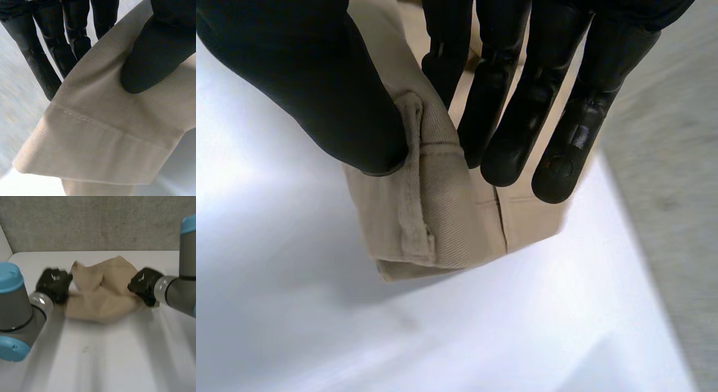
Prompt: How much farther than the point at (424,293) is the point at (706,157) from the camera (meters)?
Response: 0.236 metres

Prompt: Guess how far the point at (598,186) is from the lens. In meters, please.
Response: 0.566 metres

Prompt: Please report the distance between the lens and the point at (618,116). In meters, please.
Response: 0.599 metres

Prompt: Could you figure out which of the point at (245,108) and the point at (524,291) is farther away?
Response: The point at (524,291)

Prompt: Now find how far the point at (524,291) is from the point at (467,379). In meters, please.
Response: 0.112 metres

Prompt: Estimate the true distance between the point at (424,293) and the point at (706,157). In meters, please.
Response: 0.507 metres

